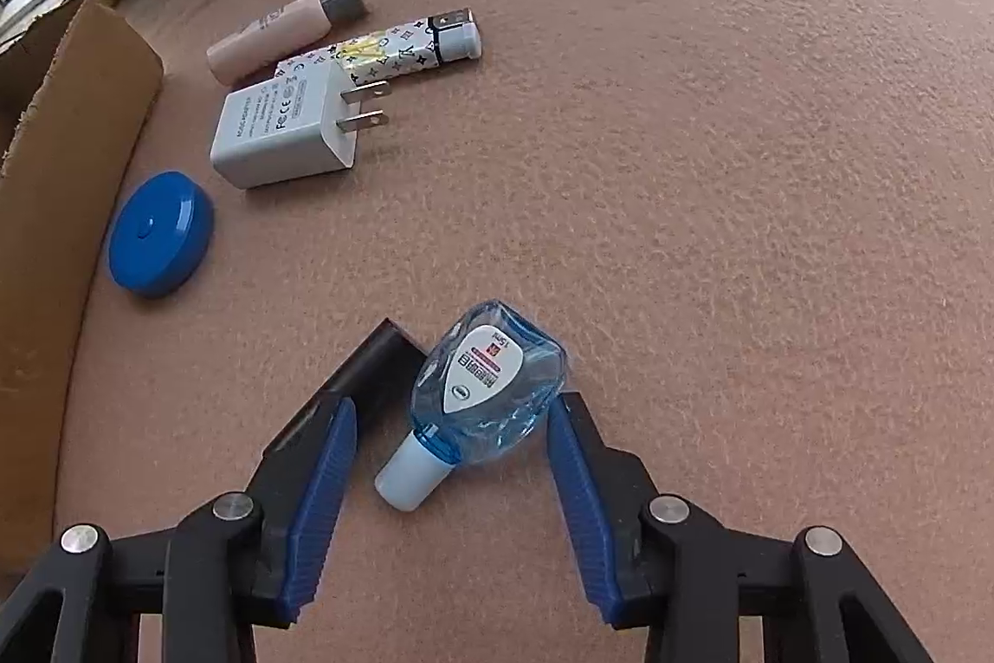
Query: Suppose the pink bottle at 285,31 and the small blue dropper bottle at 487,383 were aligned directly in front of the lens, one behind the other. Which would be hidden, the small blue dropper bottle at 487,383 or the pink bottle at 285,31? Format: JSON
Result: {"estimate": "the pink bottle"}
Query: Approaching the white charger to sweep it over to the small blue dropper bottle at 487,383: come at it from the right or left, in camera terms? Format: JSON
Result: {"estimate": "left"}
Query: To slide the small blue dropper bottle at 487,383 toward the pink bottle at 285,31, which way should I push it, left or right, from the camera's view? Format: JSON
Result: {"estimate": "left"}
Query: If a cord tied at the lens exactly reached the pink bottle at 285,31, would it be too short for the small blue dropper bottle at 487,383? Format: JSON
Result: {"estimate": "no"}
